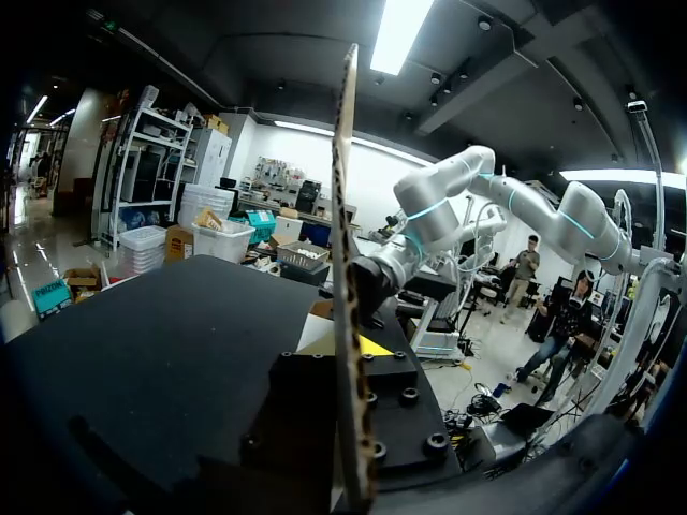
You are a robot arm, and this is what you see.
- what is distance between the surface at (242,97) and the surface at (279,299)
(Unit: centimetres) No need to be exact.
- Roughly 519 centimetres in a straight line.
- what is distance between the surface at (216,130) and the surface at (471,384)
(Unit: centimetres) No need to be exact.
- Roughly 497 centimetres in a straight line.
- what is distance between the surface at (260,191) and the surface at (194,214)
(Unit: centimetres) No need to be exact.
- Roughly 337 centimetres in a straight line.
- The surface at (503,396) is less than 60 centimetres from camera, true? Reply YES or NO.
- NO
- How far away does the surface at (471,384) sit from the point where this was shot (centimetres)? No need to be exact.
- 141 centimetres, roughly.
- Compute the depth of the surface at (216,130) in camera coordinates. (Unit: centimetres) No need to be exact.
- Its depth is about 313 centimetres.
